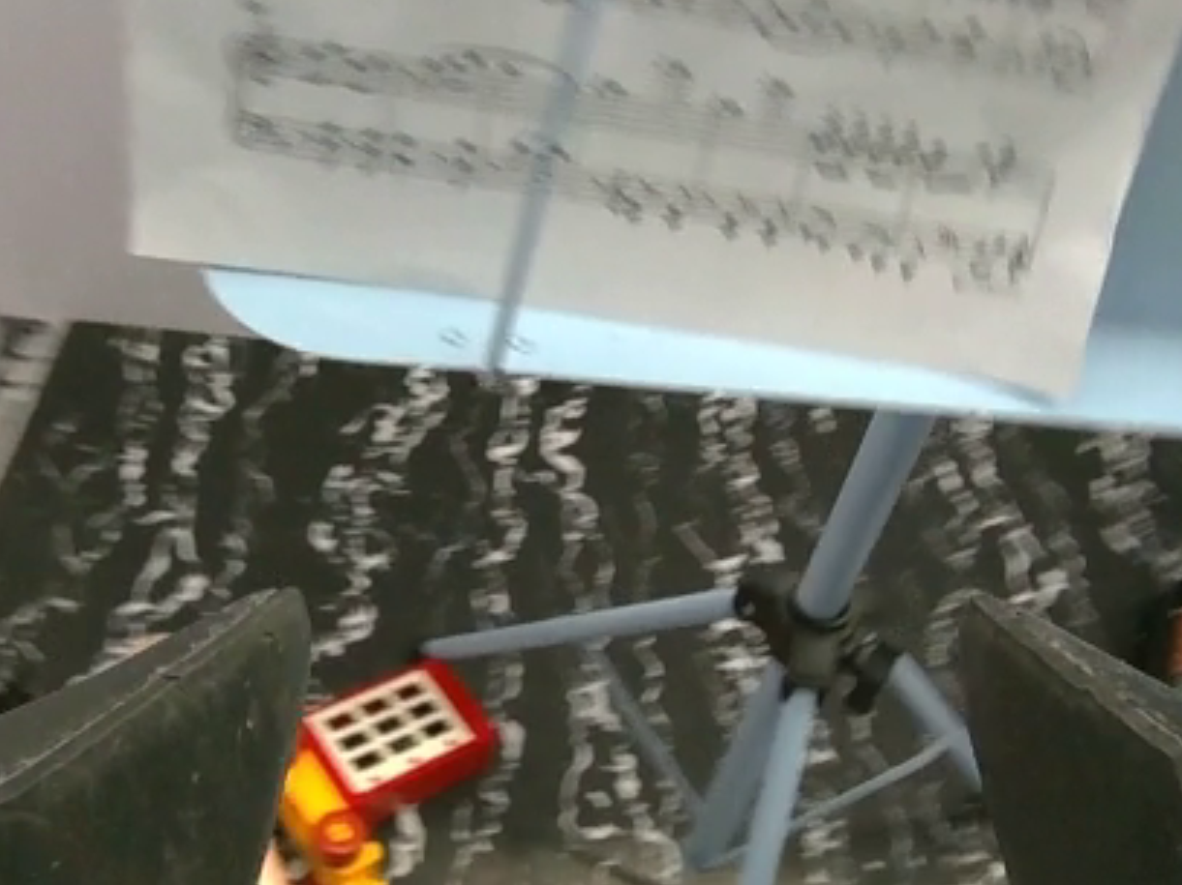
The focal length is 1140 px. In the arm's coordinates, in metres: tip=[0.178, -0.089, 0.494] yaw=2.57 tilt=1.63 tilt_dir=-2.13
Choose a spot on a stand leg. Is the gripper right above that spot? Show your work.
Stand leg: pixel (773, 811)
Where the gripper would land: below the image
Error right in the image ~ 0.104 m
Error up in the image ~ 0.127 m
Image right, in the arm's axes = (cos(yaw), sin(yaw)) = (cos(2.57), sin(2.57)) = (-0.841, 0.541)
Image up, in the arm's axes = (-sin(yaw), cos(yaw)) = (-0.541, -0.841)
Move = error right * image right + error up * image up = 0.104 * (-0.841, 0.541) + 0.127 * (-0.541, -0.841) = (-0.156, -0.051) m
Target = tip + move = (0.178, -0.089) + (-0.156, -0.051) = (0.022, -0.140) m
Length of the move = sqrt((-0.156)**2 + (-0.051)**2) = 0.164 m
Lined up (within 0.02 m)? 0.164 >= 0.02, so no
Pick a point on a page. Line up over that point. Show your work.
Page: pixel (814, 79)
Where the gripper would land: below the image
Error right in the image ~ 0.035 m
Error up in the image ~ 0.134 m
Image right, in the arm's axes = (cos(yaw), sin(yaw)) = (cos(2.57), sin(2.57)) = (-0.841, 0.541)
Image up, in the arm's axes = (-sin(yaw), cos(yaw)) = (-0.541, -0.841)
Move = error right * image right + error up * image up = 0.035 * (-0.841, 0.541) + 0.134 * (-0.541, -0.841) = (-0.102, -0.094) m
Target = tip + move = (0.178, -0.089) + (-0.102, -0.094) = (0.076, -0.183) m
Length of the move = sqrt((-0.102)**2 + (-0.094)**2) = 0.139 m
Lined up already (within 0.02 m)? 0.139 >= 0.02, so no
